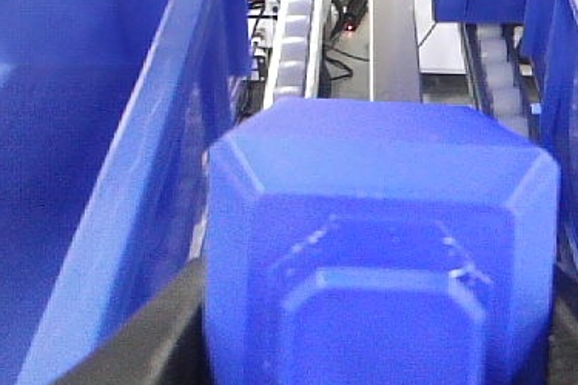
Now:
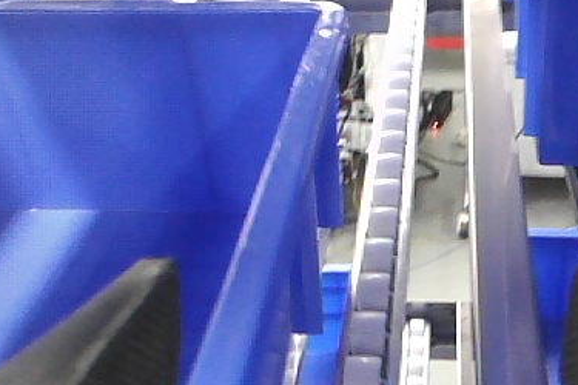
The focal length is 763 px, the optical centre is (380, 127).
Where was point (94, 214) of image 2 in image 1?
[9, 69]
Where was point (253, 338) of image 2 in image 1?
[169, 105]
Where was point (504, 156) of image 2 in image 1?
[402, 14]
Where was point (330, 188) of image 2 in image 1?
[239, 37]
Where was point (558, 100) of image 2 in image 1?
out of view
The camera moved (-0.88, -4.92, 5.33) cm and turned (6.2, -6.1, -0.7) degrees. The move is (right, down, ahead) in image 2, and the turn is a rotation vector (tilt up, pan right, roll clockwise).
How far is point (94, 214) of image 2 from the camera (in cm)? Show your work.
In image 1: (9, 69)
Lens distortion: small
With the camera's turn undone = (9, 69) rotated by (-6.2, 6.1, 0.7) degrees = (106, 149)
Disparity in y = 149 - 214 = -65 px
Pixels from centre = 149 - 127 = 22 px
Depth = (focal length × move down - pixels from centre × move ahead) / disparity = (763 × (-4.92) - 22 × 5.33) / (-65) = (-3753.96 - 117.26) / (-65) = -3871.22 / (-65) = 59.6 cm
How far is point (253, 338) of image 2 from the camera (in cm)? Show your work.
In image 1: (169, 105)
Lens distortion: small
With the camera's turn undone = (169, 105) rotated by (-6.2, 6.1, 0.7) degrees = (254, 185)
Disparity in y = 185 - 338 = -153 px
Pixels from centre = 185 - 127 = 58 px
Depth = (focal length × move down - pixels from centre × move ahead) / disparity = (763 × (-4.92) - 58 × 5.33) / (-153) = (-3753.96 - 309.14) / (-153) = -4063.1 / (-153) = 26.6 cm
